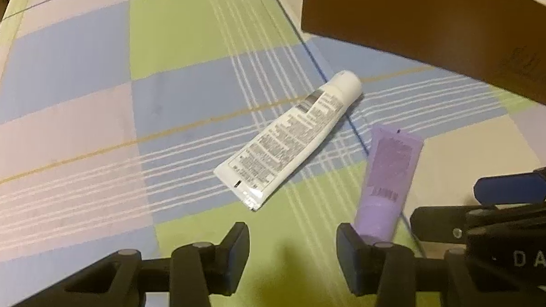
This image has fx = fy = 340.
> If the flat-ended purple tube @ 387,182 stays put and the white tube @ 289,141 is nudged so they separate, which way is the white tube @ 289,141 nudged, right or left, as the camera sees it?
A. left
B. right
A.
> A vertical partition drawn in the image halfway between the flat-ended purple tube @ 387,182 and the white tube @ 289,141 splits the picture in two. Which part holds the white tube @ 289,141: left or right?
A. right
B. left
B.
